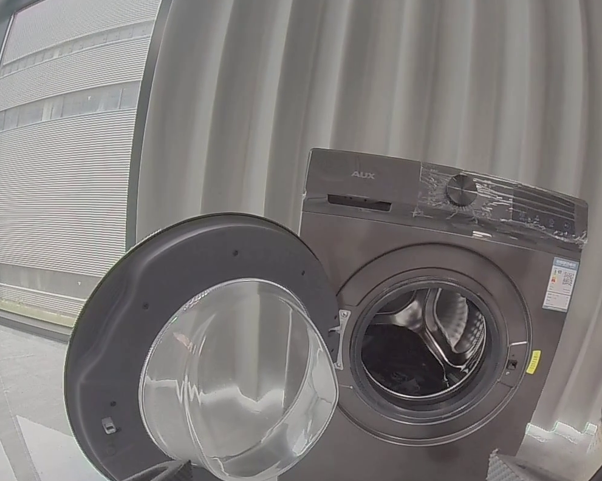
(1) What's the distance from my viewpoint to the spot at [439, 336] in mm? Digits only.
Solution: 836
(2) The spot at [481, 449] is how far from the camera in mm? Digits only.
Solution: 548
(3) Say the depth of the spot at [135, 196]. (in mm) Digits only.
Solution: 1182
(4) Using depth, how far is the spot at [102, 382] from the spot at [167, 426] in mm? Digits only.
Solution: 97
(5) Which lies at the greater depth: the spot at [102, 382] or the spot at [418, 37]?
Solution: spot at [418, 37]
(6) Report the depth value at the spot at [588, 269]. (in mm) Digits only.
Solution: 876
(7) Range to the spot at [167, 426] in mm? Digits only.
Solution: 327
(8) In the actual world, the spot at [135, 196] is how far from the spot at [439, 336] in mm? Digits only.
Solution: 1194
